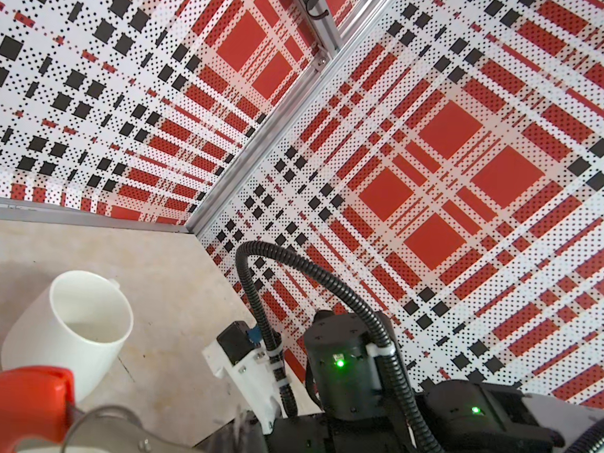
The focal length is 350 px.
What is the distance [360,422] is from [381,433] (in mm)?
16

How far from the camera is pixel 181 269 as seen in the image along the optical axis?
0.62m

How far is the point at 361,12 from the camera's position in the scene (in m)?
0.71

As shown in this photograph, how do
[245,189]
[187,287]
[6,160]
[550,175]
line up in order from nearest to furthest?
[6,160] → [187,287] → [550,175] → [245,189]

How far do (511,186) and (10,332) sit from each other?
2.339 ft

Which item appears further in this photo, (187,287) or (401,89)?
(401,89)

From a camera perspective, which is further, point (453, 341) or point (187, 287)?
point (453, 341)

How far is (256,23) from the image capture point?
1.835 feet

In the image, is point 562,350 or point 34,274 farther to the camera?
point 562,350

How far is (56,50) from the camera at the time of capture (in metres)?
0.37

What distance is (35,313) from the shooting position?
25.8 cm

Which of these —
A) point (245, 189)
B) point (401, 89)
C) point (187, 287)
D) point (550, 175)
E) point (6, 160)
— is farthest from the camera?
point (245, 189)

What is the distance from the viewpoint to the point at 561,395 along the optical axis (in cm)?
61.0

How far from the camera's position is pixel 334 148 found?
741mm

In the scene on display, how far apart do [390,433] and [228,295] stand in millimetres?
464

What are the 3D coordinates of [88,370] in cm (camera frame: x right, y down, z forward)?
(-18.5, 11.7, 27.1)

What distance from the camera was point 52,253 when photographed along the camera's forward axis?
0.40 m

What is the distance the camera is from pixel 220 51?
1.793ft

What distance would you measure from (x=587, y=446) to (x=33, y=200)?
0.64m

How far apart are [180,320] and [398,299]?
399mm

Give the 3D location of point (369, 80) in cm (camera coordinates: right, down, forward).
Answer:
(11.8, -25.7, 72.7)

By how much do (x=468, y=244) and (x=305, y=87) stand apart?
40.4 centimetres

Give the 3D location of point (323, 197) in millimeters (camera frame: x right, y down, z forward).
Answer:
(36, -52, 742)
